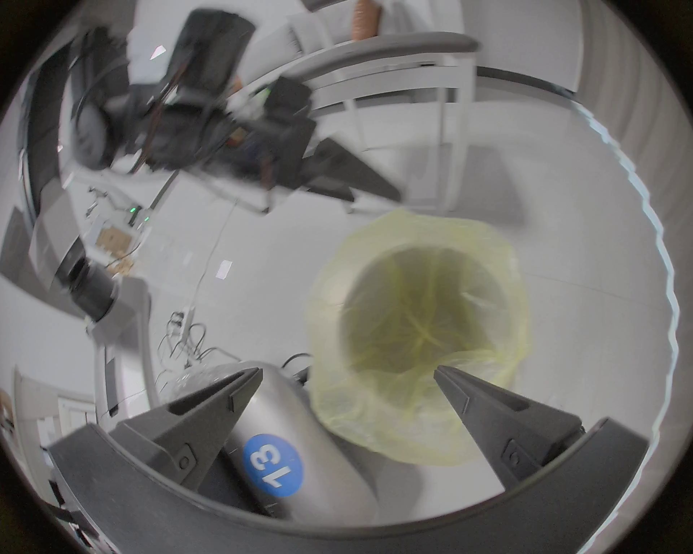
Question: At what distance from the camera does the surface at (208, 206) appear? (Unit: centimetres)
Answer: 108.4 centimetres.

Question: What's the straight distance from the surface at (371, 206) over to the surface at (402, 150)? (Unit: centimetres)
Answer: 33.5 centimetres.

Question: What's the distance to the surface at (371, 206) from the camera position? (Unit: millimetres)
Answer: 606 millimetres.

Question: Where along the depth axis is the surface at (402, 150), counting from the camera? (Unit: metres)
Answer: 0.672 metres.

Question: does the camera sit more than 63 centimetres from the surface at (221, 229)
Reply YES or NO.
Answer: YES.

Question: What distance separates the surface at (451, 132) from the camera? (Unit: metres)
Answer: 0.635 metres.

